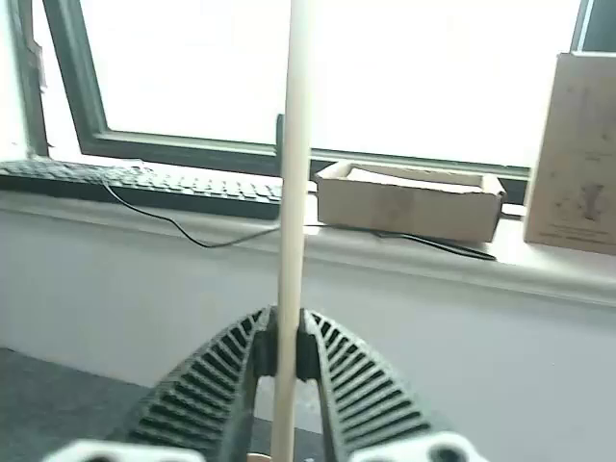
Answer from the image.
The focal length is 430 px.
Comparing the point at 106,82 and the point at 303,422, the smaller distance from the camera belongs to the point at 303,422.
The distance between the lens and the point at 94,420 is 58.5 cm.
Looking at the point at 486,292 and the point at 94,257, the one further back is the point at 94,257.
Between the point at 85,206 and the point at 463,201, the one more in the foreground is the point at 463,201.
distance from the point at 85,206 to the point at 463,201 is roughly 46.4 cm
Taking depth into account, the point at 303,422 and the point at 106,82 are 73.1 cm apart.
